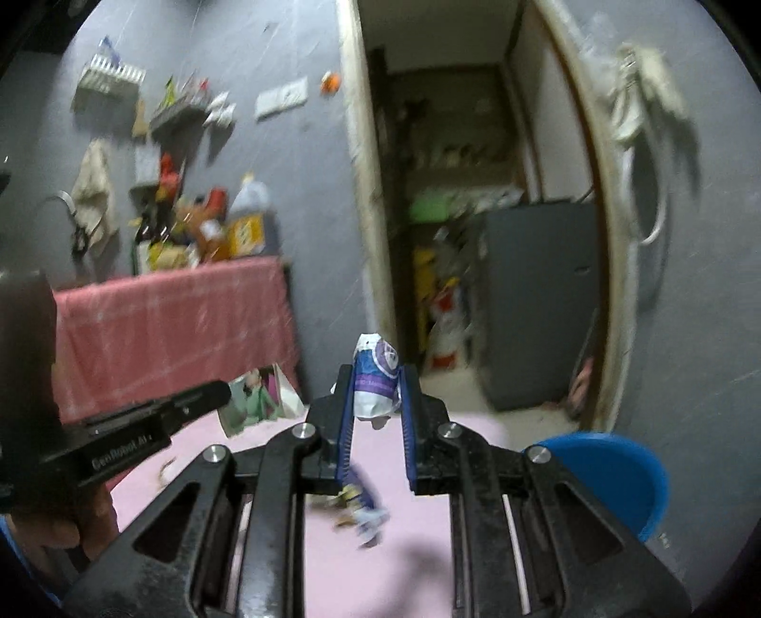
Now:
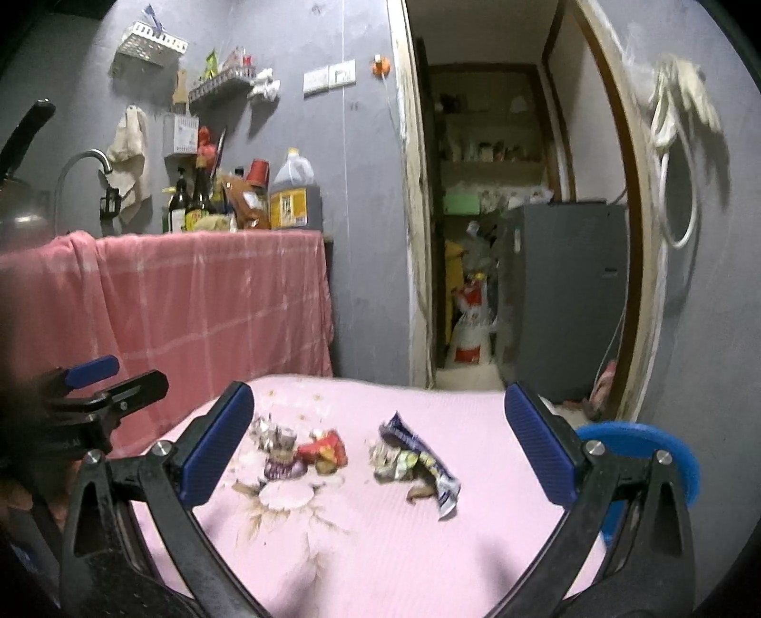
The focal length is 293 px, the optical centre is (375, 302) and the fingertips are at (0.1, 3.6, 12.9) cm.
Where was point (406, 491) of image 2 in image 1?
[335, 518]
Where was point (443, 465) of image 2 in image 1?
[371, 495]
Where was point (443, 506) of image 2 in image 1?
[360, 536]
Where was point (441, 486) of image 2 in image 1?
[359, 518]
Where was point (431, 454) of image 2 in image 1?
[360, 485]
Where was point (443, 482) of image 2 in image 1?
[362, 515]
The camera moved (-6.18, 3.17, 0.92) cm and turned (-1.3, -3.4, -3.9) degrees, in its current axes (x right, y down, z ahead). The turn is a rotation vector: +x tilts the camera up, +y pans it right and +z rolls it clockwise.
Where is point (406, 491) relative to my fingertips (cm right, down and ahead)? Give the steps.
Match in image 1: (335, 518)
Lens distortion: too large to triangulate
Depth ~ 21.1 cm
Right of the camera ~ 2.6 cm
Down from the camera ~ 16.1 cm
From the fingertips = (right, down, depth) - fingertips = (2.6, 16.1, 21.1) - (0.1, 3.6, 12.9) = (2.5, 12.5, 8.2) cm
Would closing now pinch that exact spot? no
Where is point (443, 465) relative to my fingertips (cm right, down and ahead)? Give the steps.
Match in image 1: (371, 495)
Lens distortion: too large to triangulate
Depth ~ 21.8 cm
Right of the camera ~ 5.8 cm
Down from the camera ~ 14.0 cm
From the fingertips = (right, down, depth) - fingertips = (5.8, 14.0, 21.8) - (0.1, 3.6, 12.9) = (5.7, 10.4, 8.9) cm
Would closing now pinch that exact spot? no
